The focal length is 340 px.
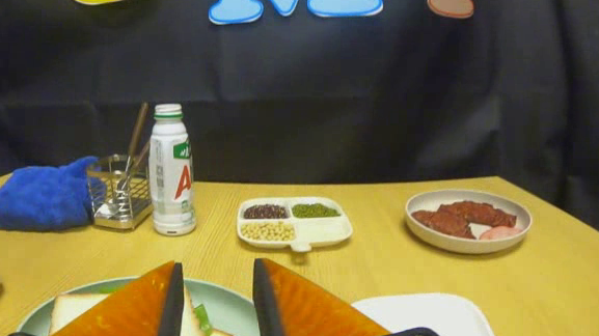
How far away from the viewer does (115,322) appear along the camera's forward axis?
8.8 cm

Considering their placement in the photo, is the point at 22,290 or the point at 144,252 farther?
the point at 144,252

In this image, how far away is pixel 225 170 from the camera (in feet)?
2.232

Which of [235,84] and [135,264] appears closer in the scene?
[135,264]

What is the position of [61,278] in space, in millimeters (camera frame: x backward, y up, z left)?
(-296, -163, 260)

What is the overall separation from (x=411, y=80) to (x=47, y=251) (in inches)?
28.11

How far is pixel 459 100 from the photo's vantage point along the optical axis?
65.1cm

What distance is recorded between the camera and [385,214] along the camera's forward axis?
0.545 meters

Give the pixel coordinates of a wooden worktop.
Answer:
(571,295)

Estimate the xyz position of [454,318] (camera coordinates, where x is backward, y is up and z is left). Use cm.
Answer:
(-26.8, -17.4, -16.4)

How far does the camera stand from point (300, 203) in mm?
561

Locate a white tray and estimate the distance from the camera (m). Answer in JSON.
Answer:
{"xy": [441, 325], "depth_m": 0.262}

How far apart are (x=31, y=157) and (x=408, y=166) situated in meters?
0.911

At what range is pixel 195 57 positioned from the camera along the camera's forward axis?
603 millimetres

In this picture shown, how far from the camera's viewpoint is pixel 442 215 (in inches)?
18.84

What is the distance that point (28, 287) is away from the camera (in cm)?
25.9

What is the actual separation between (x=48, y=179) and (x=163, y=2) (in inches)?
18.37

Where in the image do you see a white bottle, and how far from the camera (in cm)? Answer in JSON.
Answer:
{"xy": [171, 172], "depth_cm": 42.2}

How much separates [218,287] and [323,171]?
1.413 ft

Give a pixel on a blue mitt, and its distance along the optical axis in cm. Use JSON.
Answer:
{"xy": [48, 197], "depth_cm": 39.4}

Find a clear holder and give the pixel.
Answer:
(116,191)

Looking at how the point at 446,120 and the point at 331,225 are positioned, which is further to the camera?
the point at 446,120
